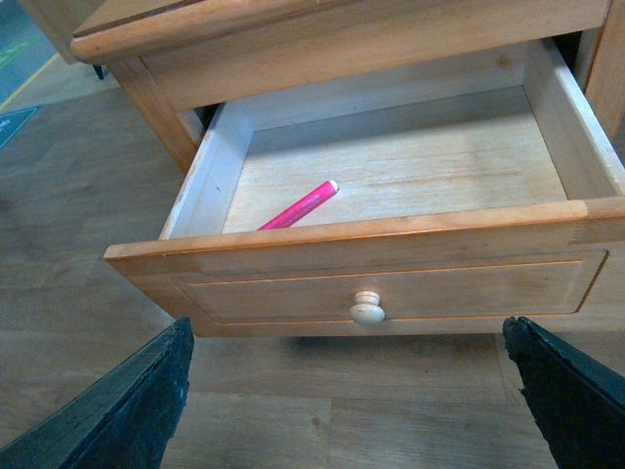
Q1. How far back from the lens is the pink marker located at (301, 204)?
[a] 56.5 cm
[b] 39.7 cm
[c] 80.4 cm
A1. b

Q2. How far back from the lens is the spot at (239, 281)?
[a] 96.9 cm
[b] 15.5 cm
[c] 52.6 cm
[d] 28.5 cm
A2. d

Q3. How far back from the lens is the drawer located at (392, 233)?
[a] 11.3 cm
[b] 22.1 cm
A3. b

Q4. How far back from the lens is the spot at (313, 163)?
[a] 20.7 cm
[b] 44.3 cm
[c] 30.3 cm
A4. b

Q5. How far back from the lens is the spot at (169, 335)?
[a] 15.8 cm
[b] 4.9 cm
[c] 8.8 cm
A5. c

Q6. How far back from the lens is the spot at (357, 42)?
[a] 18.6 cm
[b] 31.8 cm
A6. b

